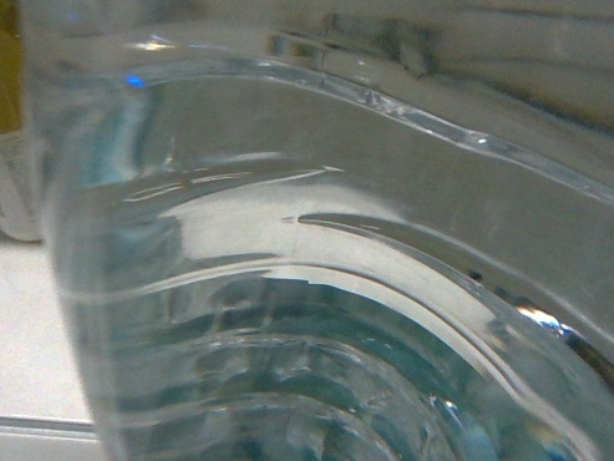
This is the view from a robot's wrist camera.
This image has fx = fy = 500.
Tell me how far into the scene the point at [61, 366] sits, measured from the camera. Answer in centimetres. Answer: 30.3
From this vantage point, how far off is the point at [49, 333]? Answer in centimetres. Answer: 32.0
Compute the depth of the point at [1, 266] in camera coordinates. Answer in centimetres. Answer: 36.5
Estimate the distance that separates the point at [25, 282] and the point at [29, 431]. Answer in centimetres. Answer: 11.9
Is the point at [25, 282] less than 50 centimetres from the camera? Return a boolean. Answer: true
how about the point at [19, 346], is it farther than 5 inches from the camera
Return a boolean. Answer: true
